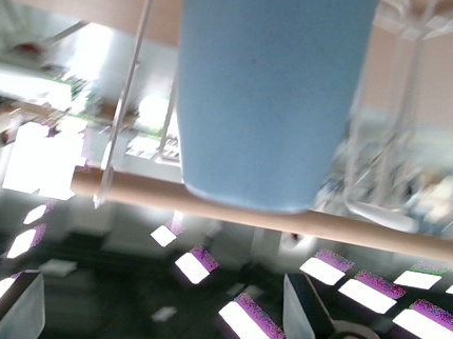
- horizontal and vertical gripper correction for the light-blue cup: right: 39 mm; up: 90 mm
- forward gap from the fingertips along the tool axis to the wooden dowel: 25 mm
- the wooden dowel vert. offset from the gripper's centerline, wrist cam: up: 29 mm
